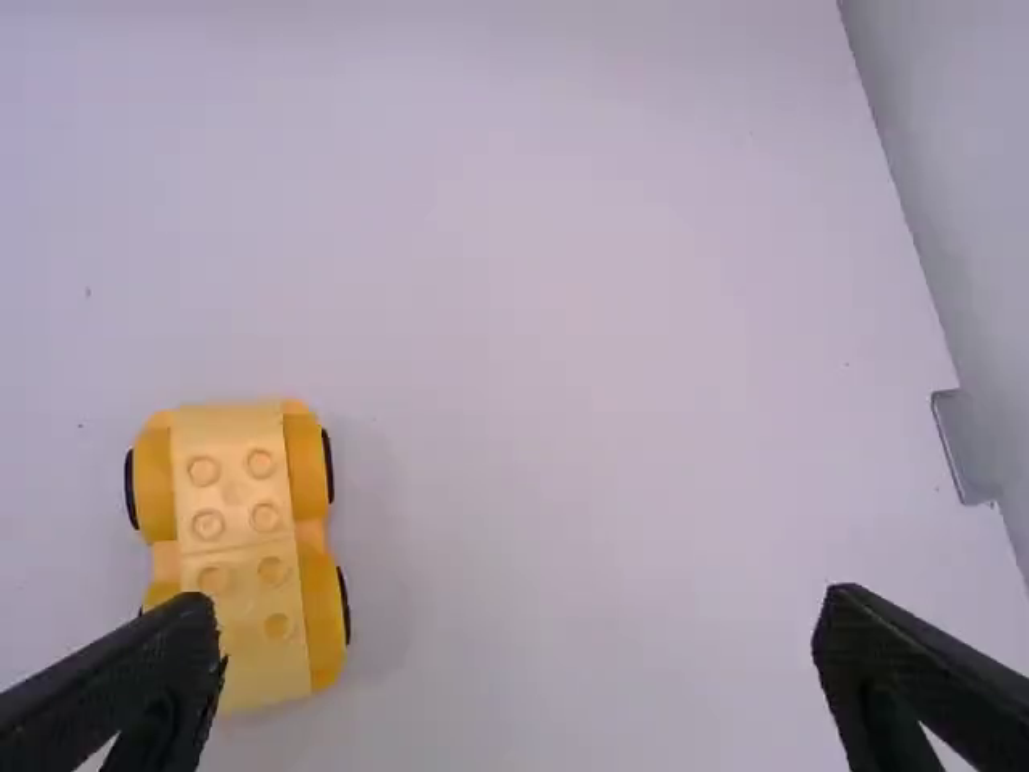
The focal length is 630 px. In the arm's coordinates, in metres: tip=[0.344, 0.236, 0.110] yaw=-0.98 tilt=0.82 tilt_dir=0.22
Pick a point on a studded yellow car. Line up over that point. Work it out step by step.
Studded yellow car: at (227, 481)
Going straight down, the gripper lands at: (374, 605)
Error right in the picture: about -0.051 m
Error up in the picture: about 0.035 m
Picture right, in the arm's axes = (cos(yaw), sin(yaw)) = (cos(-0.98), sin(-0.98)) = (0.557, -0.830)
Picture up, in the arm's axes = (-sin(yaw), cos(yaw)) = (0.830, 0.557)
Move = error right * picture right + error up * picture up = -0.051 * (0.557, -0.830) + 0.035 * (0.830, 0.557) = (0.001, 0.062) m
Goal = tip + move = (0.344, 0.236) + (0.001, 0.062) = (0.345, 0.298) m
Distance to move = sqrt(0.001^2 + 0.062^2) = 0.062 m
Lined up before the move (within 0.02 m)? 0.062 >= 0.02, so no
